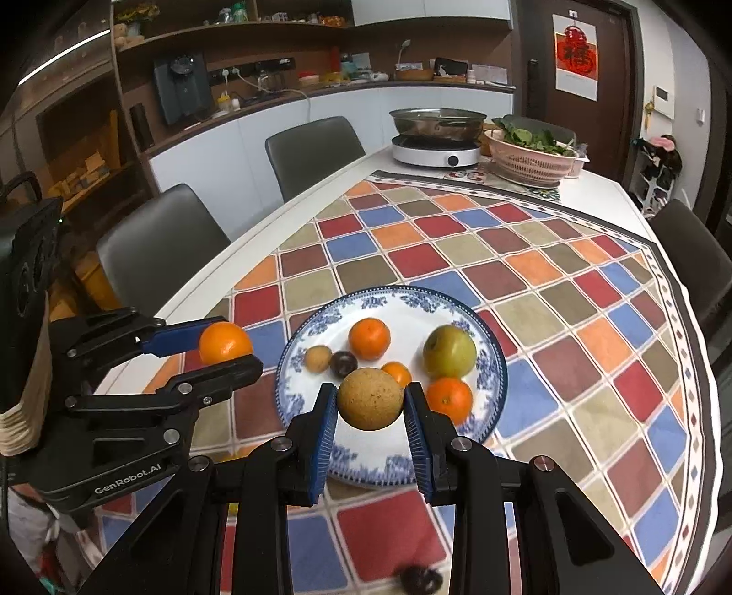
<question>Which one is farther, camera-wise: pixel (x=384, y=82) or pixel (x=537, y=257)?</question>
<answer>Pixel (x=384, y=82).</answer>
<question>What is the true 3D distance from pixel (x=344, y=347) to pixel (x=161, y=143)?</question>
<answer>91.9 centimetres.</answer>
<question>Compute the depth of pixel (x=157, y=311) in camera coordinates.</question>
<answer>63.9 centimetres.</answer>
